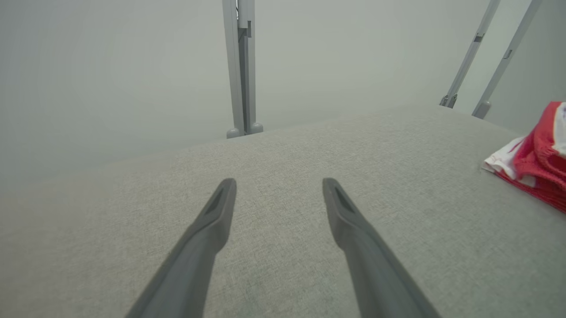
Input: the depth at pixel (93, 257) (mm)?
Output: Close to 163 mm.
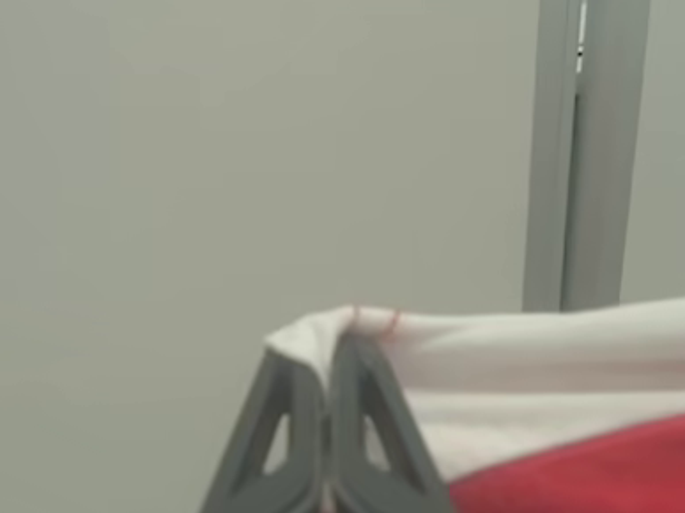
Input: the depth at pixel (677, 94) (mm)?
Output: Close to 583 mm.
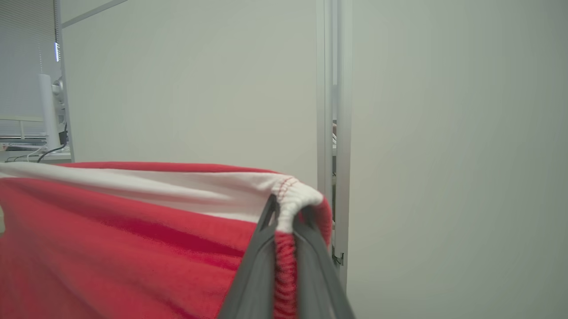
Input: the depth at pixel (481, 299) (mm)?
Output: Close to 433 mm.
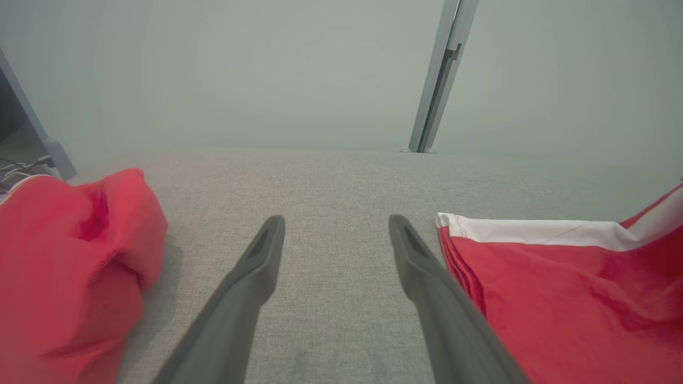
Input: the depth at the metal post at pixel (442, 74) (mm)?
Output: Close to 627 mm.
